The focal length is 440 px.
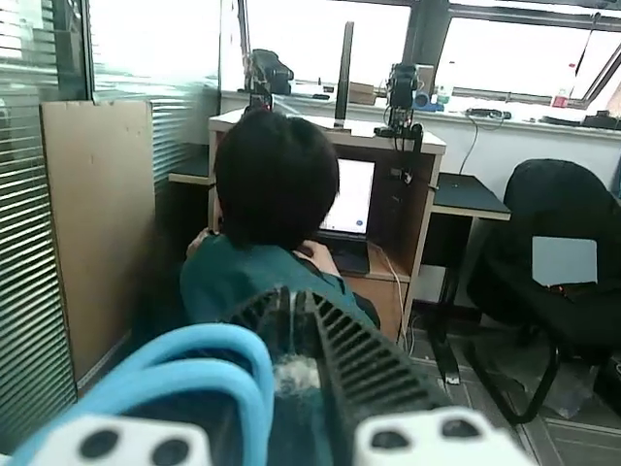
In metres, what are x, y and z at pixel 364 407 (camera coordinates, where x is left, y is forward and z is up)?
(-0.008, 0.085, -0.034)

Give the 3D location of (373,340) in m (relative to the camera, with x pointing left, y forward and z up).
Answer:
(-0.013, 0.106, -0.026)

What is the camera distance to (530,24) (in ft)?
6.514

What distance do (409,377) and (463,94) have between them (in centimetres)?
222.5

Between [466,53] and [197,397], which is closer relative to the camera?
[197,397]

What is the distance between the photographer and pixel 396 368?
0.096 m

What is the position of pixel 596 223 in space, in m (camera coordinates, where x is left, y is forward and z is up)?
(-1.032, 1.644, 0.036)

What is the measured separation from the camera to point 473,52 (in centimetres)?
203.9

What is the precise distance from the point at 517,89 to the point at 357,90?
2.552 ft

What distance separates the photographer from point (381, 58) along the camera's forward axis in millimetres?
2039

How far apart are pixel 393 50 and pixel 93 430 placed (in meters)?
2.175

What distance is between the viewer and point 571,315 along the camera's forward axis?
1.509m

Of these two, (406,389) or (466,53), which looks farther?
(466,53)

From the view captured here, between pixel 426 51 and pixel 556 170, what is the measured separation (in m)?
0.793

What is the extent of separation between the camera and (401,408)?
8.4 cm

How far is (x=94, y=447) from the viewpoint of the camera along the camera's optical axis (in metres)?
0.068

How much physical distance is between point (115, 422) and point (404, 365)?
0.057 m

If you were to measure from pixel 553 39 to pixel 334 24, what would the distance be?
1.000m

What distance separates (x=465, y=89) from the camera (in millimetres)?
2095

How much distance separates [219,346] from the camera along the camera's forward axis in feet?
0.317

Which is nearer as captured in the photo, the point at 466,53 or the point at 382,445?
the point at 382,445
